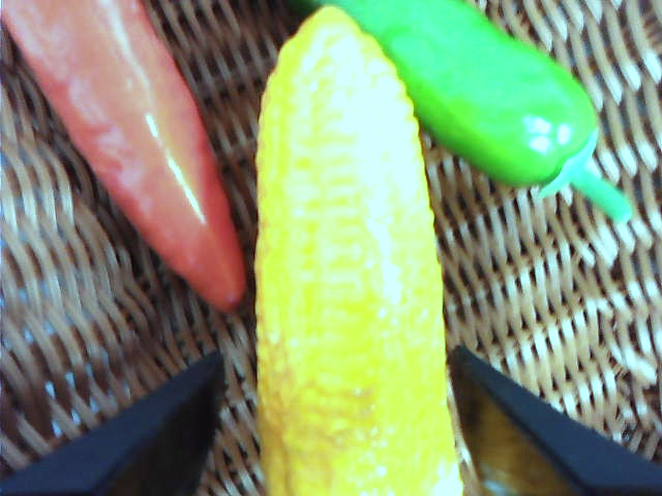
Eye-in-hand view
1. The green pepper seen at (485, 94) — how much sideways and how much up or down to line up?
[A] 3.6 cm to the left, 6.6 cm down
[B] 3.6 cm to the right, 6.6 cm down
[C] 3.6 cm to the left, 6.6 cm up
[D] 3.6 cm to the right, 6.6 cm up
D
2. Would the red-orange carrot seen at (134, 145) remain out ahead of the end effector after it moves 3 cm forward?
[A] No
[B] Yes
A
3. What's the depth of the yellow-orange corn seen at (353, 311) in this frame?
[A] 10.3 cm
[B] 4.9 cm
A
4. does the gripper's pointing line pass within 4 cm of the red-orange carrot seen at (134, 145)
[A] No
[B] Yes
A
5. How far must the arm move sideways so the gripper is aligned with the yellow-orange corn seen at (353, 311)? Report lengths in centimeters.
0.2 cm to the right
